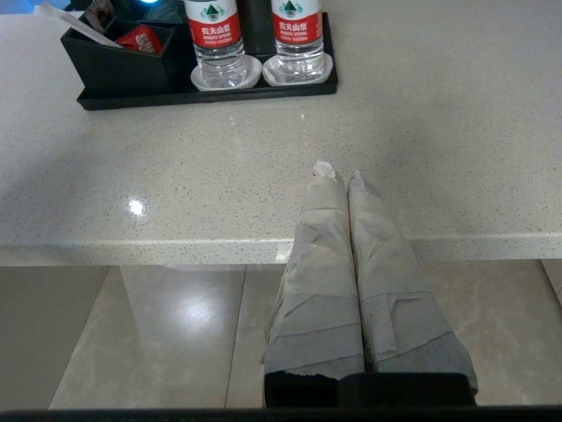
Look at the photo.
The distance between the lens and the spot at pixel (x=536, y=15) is 606 millimetres.
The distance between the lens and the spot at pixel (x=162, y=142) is 476 millimetres.
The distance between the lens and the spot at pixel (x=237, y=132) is 473 millimetres.
